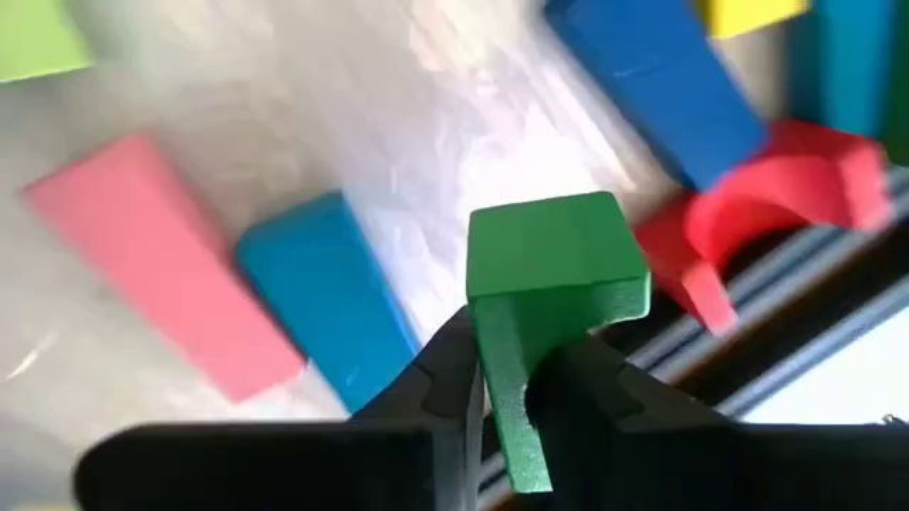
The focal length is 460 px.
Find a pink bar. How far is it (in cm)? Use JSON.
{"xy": [162, 263], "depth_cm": 10.9}
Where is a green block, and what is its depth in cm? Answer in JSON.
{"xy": [547, 290], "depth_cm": 7.4}
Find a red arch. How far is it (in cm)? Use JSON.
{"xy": [769, 199], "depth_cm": 14.0}
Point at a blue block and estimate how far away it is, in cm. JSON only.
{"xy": [330, 312], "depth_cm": 12.6}
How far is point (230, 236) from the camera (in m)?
0.124
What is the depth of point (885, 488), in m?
0.036
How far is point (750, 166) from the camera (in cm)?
13.3
